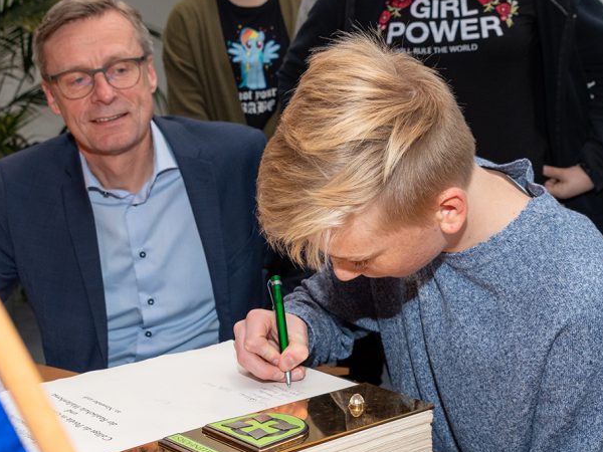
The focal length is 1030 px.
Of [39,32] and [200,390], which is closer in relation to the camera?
[200,390]

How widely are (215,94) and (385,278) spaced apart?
68.2 inches

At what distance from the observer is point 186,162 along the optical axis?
2.31 m

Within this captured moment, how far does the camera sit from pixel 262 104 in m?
3.26

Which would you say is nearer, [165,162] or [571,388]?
[571,388]

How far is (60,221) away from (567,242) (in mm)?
1173

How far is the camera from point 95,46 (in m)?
2.16

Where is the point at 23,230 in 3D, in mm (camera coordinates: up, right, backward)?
(-10, -594, -2235)

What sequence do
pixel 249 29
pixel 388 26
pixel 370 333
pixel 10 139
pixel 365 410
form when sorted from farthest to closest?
pixel 10 139, pixel 249 29, pixel 388 26, pixel 370 333, pixel 365 410

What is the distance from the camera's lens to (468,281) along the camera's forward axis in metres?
1.55

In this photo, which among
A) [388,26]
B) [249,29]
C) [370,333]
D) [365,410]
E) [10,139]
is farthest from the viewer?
[10,139]

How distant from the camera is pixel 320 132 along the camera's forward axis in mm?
1322

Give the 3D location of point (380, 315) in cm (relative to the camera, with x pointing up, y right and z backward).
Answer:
(-15, 13, -176)

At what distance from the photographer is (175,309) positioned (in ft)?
7.39

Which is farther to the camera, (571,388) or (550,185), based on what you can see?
(550,185)

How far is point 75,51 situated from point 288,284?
2.27ft

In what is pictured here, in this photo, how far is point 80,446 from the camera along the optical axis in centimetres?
123

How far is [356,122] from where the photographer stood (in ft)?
4.32

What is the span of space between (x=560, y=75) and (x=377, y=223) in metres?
1.28

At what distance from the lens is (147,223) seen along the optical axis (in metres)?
2.29

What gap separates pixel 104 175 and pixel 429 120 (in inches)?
43.6

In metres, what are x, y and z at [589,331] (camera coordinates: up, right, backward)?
(-0.15, 0.39, -1.40)

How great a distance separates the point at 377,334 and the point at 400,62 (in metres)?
0.84
